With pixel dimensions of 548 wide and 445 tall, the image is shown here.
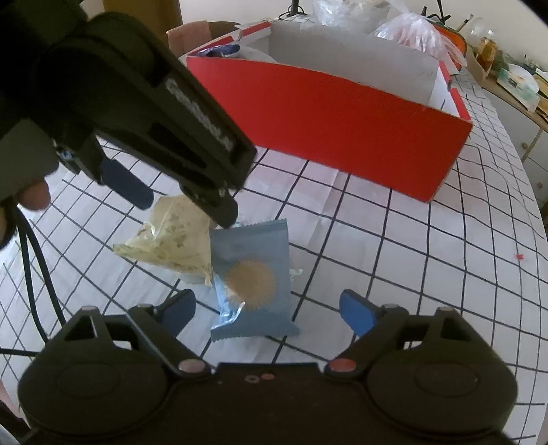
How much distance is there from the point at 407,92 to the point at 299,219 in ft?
0.939

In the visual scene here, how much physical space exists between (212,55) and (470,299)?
0.327 metres

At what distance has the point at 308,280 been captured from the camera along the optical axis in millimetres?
192

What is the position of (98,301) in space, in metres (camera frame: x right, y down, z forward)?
(-0.148, 0.059, 0.180)

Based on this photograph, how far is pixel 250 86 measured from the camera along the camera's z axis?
0.679 feet

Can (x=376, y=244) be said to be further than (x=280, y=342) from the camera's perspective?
Yes

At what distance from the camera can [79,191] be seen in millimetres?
252

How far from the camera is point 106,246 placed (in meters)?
0.210

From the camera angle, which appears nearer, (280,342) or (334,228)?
(280,342)

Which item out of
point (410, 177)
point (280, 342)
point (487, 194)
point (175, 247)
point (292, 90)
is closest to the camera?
point (175, 247)

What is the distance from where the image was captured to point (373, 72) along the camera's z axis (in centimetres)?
30.7

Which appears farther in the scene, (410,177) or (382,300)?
(410,177)

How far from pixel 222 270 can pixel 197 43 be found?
855 millimetres

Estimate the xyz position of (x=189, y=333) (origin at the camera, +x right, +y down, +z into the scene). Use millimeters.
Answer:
(-58, 73, 170)

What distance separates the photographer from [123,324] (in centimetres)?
7.4

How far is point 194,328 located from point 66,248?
6.88 inches

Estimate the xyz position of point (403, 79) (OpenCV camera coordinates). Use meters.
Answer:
(0.200, -0.230, 0.292)

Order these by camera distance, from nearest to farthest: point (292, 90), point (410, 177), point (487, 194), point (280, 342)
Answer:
point (280, 342) → point (292, 90) → point (410, 177) → point (487, 194)

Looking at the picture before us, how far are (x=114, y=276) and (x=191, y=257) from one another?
0.336 ft

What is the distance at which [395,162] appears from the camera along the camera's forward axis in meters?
0.210

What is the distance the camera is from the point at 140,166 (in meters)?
0.267

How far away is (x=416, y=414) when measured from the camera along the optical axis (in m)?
0.036

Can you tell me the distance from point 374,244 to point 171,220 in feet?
0.533
